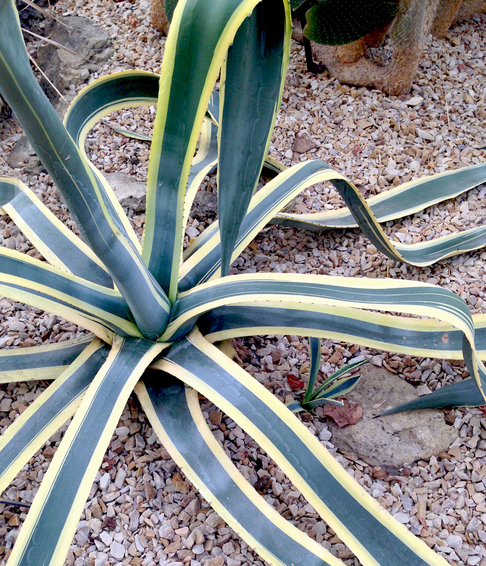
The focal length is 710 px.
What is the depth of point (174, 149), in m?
1.05
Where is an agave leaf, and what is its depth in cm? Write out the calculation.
Location: (251, 223)
Edges: (178, 281), (321, 161)
Size in pixels = sqrt((321 - 178)^2 + (281 - 161)^2) = 187 px
Actual size ≈ 35.6 cm
Depth = focal length * actual size / size in pixels = 710 * 35.6 / 187 = 135.2 cm
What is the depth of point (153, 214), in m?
1.20
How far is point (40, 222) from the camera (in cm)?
139.0
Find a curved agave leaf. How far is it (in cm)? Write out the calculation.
Location: (137, 97)
Edges: (84, 88), (211, 168)
Size in pixels = sqrt((211 - 84)^2 + (168 - 88)^2) = 150 px
Actual size ≈ 31.0 cm
Depth = focal length * actual size / size in pixels = 710 * 31.0 / 150 = 146.7 cm
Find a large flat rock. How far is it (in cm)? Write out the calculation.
Location: (391, 428)
Edges: (346, 396), (446, 450)
Size in pixels = sqrt((446 - 346)^2 + (450 - 396)^2) = 114 px
Actual size ≈ 21.2 cm
Depth = focal length * actual size / size in pixels = 710 * 21.2 / 114 = 132.0 cm
